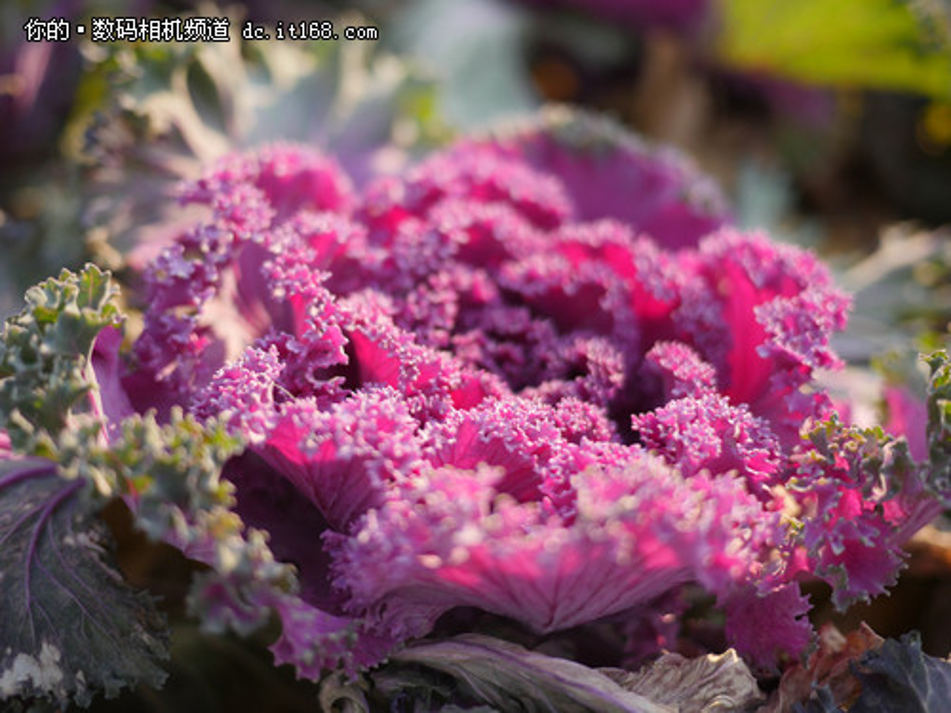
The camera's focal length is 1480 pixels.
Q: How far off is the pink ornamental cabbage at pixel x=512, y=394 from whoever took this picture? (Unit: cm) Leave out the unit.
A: 43.6
